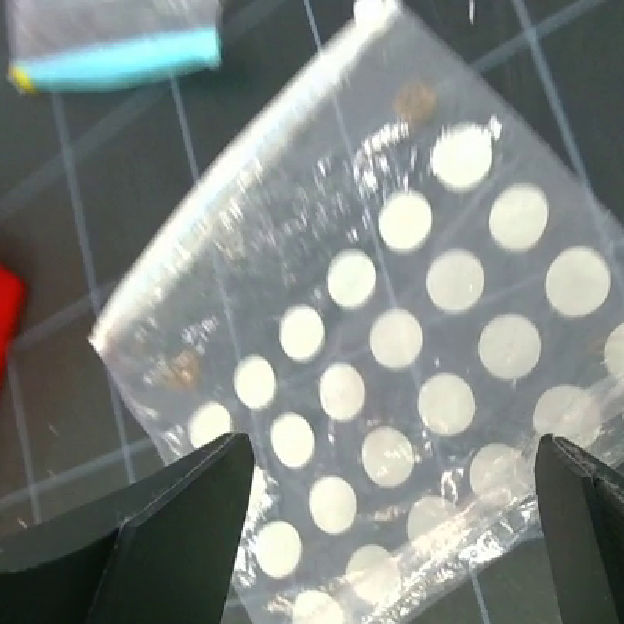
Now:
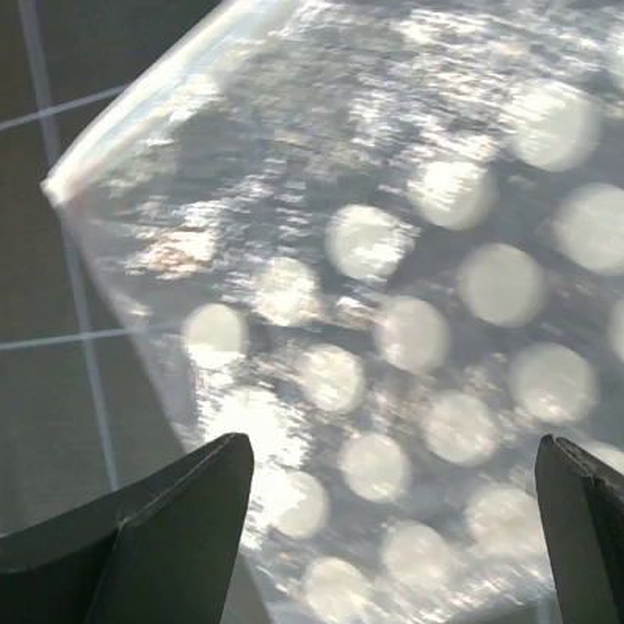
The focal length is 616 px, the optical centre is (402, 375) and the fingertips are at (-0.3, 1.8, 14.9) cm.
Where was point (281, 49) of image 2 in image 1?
[236, 212]
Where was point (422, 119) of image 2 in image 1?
[329, 238]
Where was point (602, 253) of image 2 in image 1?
[461, 298]
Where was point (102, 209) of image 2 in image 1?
[128, 348]
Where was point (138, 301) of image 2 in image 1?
[155, 411]
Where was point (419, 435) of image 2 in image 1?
[360, 470]
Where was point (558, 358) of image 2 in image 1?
[446, 383]
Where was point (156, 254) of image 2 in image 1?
[165, 374]
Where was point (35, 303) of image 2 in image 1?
[89, 432]
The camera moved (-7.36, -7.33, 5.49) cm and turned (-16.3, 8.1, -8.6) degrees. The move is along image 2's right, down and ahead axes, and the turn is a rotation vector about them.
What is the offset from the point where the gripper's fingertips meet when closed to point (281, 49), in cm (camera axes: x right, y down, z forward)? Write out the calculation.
In image 1: (236, 212)
Lens distortion: small
Corrected for the turn = (236, 212) rotated by (16.3, -8.1, 8.6) degrees = (154, -48)
Parallax in x = 154 - 281 = -127 px
Pixels from centre = 154 - 402 = -248 px
Depth = (focal length · move right - pixels from centre · move ahead) / parallax = (616 · (-7.36) - (-248) · 5.49) / (-127) = (-4533.76 - (-1361.52)) / (-127) = -3172.24 / (-127) = 25.0 cm
Right of the camera ≈ -5.0 cm
Down from the camera ≈ -13.4 cm
Offset = (right, down, depth) - fingertips = (-5.0, -13.4, 25.0) - (-0.3, 1.8, 14.9) = (-4.7, -15.2, 10.1) cm
Would closing now pinch that exact spot? no
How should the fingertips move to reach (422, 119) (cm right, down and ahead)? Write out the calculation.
In image 1: (329, 238)
Lens distortion: small
Corrected for the turn = (329, 238) rotated by (16.3, -8.1, 8.6) degrees = (263, 11)
Parallax in x = 263 - 422 = -159 px
Pixels from centre = 263 - 402 = -139 px
Depth = (focal length · move right - pixels from centre · move ahead) / parallax = (616 · (-7.36) - (-139) · 5.49) / (-159) = (-4533.76 - (-763.11)) / (-159) = -3770.65 / (-159) = 23.7 cm
Right of the camera = (x - centre x) · depth / focal length = (422 - 402) · 23.7 / 616 = 0.8 cm
Down from the camera = (y - centre y) · depth / focal length = (119 - 375) · 23.7 / 616 = -9.8 cm
Offset = (right, down, depth) - fingertips = (0.8, -9.8, 23.7) - (-0.3, 1.8, 14.9) = (1.1, -11.6, 8.8) cm
Would closing now pinch that exact spot? no
